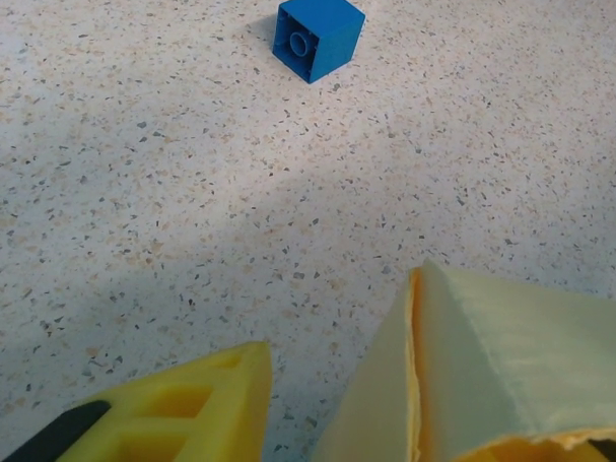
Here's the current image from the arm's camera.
To slide the box at x=507, y=360 toward the centre of the photo, which side of it should you push on, left or right?
Answer: Right
Say the box at x=507, y=360 is blown rightward. Does it drift toward the middle or the edge of the image?
Answer: The edge
